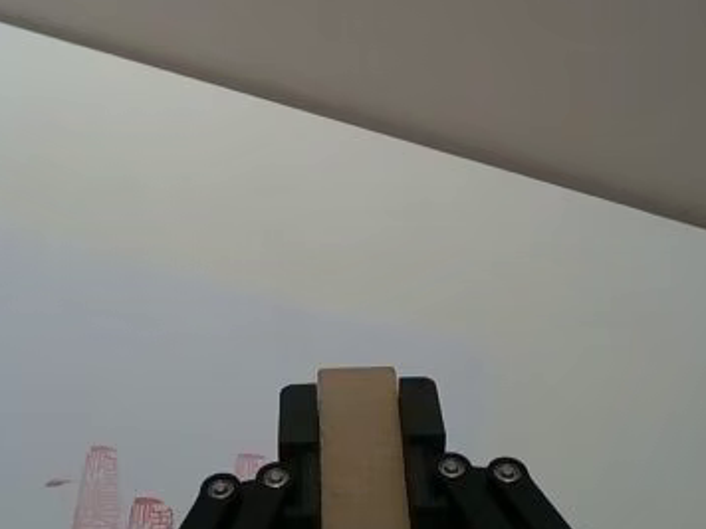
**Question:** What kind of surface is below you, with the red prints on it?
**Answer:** A plain white surface

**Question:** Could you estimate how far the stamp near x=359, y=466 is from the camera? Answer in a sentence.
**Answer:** I'd say 15.2 centimeters.

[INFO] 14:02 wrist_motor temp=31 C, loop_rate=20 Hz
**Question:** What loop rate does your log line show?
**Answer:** The log line shows a loop rate of 20 Hz.

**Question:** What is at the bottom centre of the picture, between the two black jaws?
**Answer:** A light brown, wood-like block

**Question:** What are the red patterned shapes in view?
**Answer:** Red ink marks, like stamp prints

